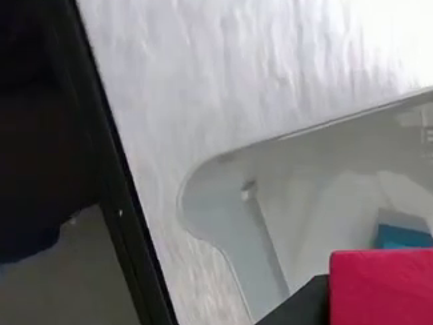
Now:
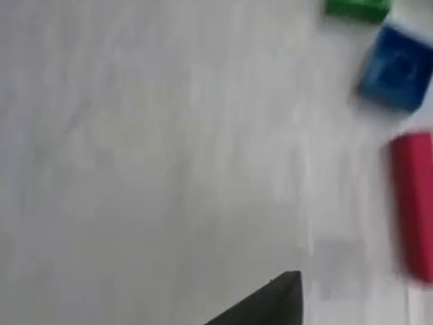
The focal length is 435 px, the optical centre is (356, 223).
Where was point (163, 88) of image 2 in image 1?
out of view
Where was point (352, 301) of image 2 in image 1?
out of view
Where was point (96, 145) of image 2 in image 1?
out of view
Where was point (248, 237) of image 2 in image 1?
out of view
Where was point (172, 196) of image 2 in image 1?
out of view
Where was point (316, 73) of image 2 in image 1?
out of view
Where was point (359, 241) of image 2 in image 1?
out of view
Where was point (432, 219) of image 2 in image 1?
out of view
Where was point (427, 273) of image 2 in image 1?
out of view
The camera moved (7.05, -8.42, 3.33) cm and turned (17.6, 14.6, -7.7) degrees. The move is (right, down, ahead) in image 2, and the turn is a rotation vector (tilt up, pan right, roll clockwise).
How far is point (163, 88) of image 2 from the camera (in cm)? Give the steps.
Match in image 1: out of view, so can't triangulate
Estimated depth ~ 20.5 cm
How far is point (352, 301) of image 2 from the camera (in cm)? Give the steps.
Match in image 1: out of view, so can't triangulate
Estimated depth ~ 22.3 cm
